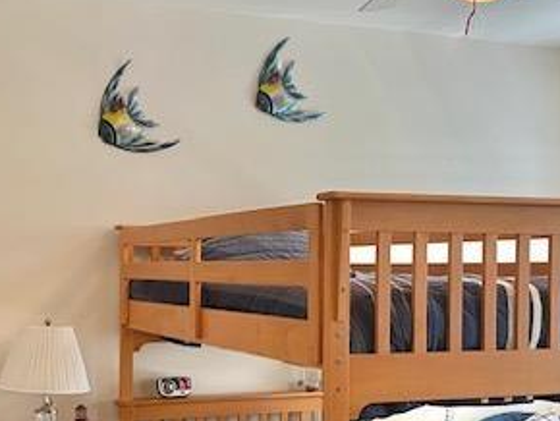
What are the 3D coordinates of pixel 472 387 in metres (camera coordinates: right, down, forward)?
(0.47, 0.44, 2.38)

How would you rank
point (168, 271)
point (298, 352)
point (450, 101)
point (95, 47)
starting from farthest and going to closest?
point (450, 101) > point (95, 47) > point (168, 271) > point (298, 352)

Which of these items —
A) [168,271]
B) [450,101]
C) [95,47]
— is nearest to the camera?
[168,271]

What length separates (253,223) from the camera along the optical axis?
2.67 m

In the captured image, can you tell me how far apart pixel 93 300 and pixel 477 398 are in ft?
6.68

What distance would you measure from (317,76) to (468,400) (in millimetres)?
2395

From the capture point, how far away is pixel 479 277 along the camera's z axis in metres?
2.72

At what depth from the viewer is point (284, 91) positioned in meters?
4.42

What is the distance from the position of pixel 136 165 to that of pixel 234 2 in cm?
80

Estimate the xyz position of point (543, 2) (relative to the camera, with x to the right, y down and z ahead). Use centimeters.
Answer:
(109, -85, 418)

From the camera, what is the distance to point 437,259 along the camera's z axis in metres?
4.42

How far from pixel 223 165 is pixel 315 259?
80.0 inches

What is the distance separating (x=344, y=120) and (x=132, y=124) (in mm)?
1031

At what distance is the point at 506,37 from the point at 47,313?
257cm

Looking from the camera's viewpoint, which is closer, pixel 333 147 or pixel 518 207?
pixel 518 207

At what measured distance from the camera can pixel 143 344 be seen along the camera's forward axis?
4.08m

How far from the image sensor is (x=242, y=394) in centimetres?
425

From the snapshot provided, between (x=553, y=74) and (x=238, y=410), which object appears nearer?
(x=238, y=410)

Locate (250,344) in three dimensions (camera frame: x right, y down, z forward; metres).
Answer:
(-0.08, 0.37, 2.65)

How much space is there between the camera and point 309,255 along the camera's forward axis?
7.69 feet

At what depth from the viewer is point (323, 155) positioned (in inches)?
177

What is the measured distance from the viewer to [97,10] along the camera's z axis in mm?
4062

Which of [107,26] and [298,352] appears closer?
[298,352]
